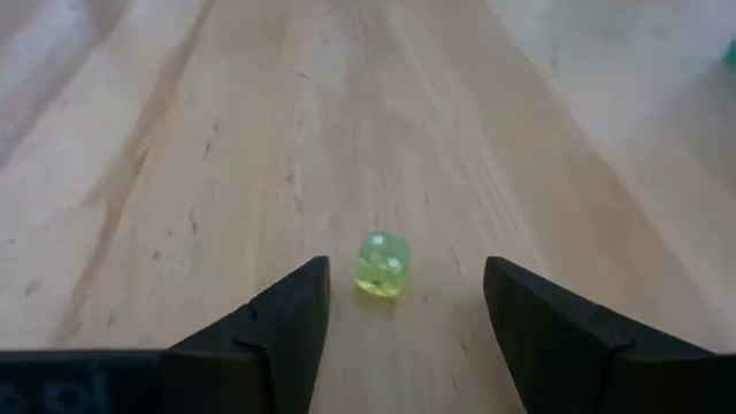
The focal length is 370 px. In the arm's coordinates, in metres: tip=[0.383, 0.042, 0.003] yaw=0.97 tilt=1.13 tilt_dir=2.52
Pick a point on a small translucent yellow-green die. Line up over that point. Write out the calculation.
Small translucent yellow-green die: pixel (383, 265)
Where the gripper would land: (405, 270)
Offset right in the picture ~ -0.006 m
Offset up in the picture ~ -0.002 m
Picture right, in the arm's axes = (cos(yaw), sin(yaw)) = (cos(0.97), sin(0.97)) = (0.565, 0.825)
Picture up, in the arm's axes = (-sin(yaw), cos(yaw)) = (-0.825, 0.565)
Move = offset right * picture right + offset up * picture up = -0.006 * (0.565, 0.825) + (-0.002) * (-0.825, 0.565) = (-0.002, -0.006) m
New position = tip + move = (0.383, 0.042) + (-0.002, -0.006) = (0.381, 0.036) m
Distance to move = sqrt((-0.002)**2 + (-0.006)**2) = 0.006 m
Lined up before moving (within 0.02 m)? 0.006 < 0.02, so yes
